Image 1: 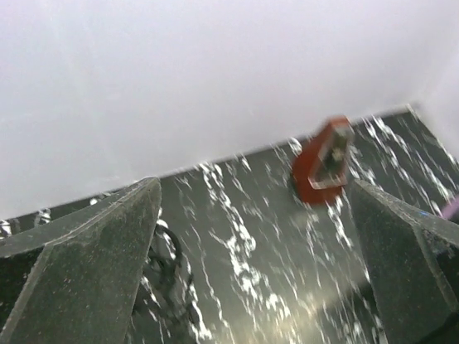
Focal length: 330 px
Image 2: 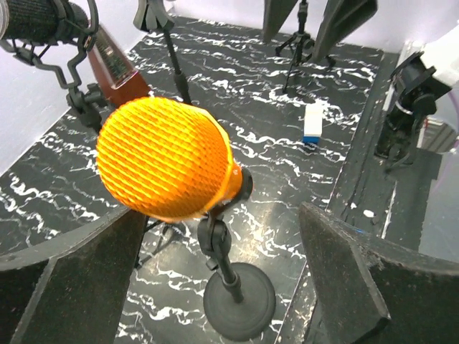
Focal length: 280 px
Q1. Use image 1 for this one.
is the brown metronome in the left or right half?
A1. right

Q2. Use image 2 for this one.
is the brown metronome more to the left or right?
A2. left

